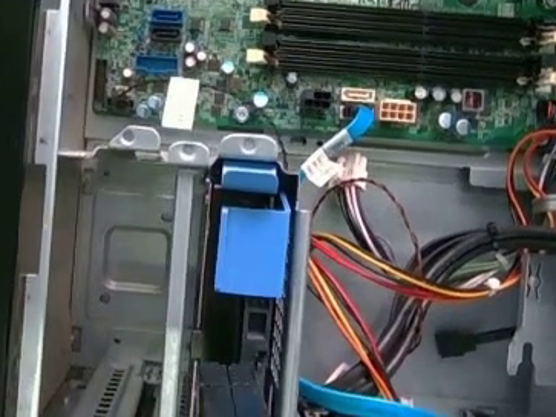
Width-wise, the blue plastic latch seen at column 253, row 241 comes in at 22 millimeters.
